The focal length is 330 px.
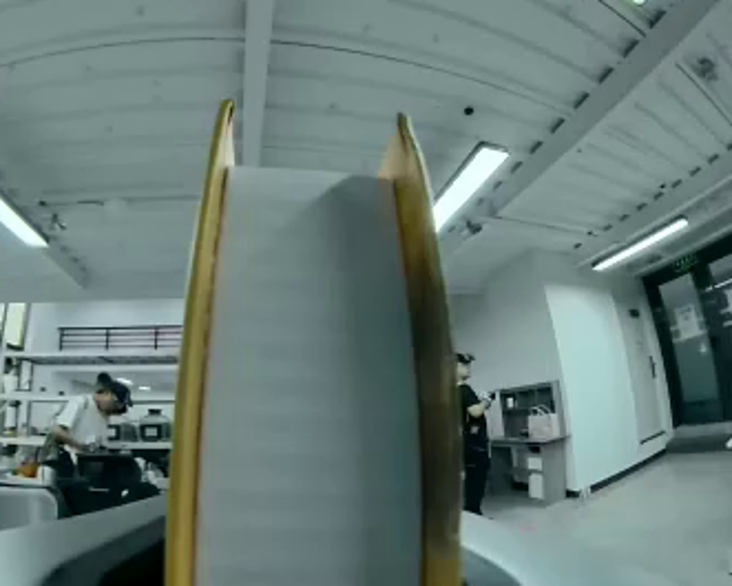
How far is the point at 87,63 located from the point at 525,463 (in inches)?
199.27

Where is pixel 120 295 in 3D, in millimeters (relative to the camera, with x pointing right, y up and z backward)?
(-2635, 19, -2994)

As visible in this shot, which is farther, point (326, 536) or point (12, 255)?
point (12, 255)

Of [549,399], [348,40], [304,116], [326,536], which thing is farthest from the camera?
[549,399]

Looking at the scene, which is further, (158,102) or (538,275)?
(538,275)

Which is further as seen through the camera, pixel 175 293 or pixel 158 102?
pixel 175 293

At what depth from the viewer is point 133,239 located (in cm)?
255.9

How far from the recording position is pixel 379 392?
8.4 centimetres

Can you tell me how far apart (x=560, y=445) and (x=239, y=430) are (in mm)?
4267

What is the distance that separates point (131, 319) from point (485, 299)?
5.038m

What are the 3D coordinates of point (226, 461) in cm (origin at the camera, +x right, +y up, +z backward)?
(-3.0, -3.8, -6.4)

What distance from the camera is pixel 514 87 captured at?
1.886 m

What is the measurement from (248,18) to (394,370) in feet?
5.267

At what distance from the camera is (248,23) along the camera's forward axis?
1131 mm

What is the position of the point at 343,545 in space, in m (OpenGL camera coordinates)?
(-0.003, -0.058, -0.066)

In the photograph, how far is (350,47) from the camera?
1518mm

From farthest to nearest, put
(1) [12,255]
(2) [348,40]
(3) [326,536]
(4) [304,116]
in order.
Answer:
(1) [12,255], (4) [304,116], (2) [348,40], (3) [326,536]

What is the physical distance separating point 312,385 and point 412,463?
32 mm

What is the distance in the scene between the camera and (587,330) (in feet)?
12.811

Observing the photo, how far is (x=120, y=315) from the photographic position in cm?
395.4

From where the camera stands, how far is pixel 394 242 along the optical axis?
10.2cm

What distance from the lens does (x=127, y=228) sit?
2.394 m

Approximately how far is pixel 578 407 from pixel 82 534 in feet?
14.349
